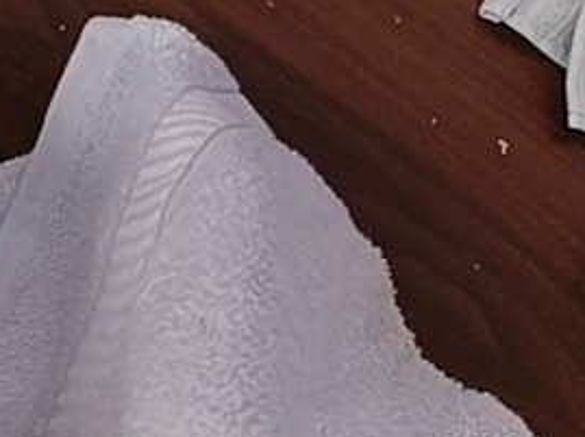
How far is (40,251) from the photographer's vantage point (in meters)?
0.179

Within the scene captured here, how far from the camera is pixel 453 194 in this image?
0.283 meters

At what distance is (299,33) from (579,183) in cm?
13.5

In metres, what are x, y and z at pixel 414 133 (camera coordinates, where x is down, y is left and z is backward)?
(-0.033, -0.048, -0.286)

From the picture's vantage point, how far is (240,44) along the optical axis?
279mm

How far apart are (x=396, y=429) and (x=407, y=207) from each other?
0.116 metres

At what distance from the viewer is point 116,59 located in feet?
0.697

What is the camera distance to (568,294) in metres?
0.282

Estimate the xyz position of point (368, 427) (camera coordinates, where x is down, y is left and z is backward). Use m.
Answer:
(0.050, -0.019, -0.173)

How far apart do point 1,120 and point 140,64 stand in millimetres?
69

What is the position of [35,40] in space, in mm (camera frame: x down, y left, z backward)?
(-66, 95, -258)

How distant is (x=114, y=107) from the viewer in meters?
0.201

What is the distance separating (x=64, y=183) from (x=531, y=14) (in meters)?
0.222

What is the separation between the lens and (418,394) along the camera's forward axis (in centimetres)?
18.1

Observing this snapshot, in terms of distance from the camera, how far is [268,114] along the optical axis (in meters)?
0.272

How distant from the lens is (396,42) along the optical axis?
11.74 inches

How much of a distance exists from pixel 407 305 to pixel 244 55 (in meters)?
0.112
